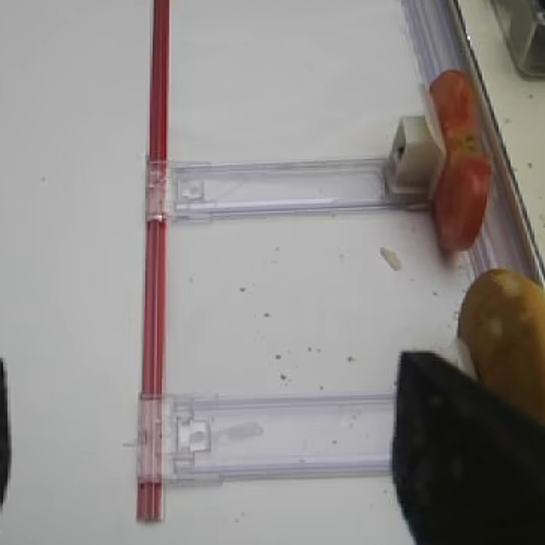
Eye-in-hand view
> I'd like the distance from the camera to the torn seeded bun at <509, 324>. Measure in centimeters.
27.9 cm
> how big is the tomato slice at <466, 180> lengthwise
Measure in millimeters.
47 mm
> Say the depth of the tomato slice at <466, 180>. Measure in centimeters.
33.7 cm
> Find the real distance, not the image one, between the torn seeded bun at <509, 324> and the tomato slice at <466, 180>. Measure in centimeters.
8.3 cm
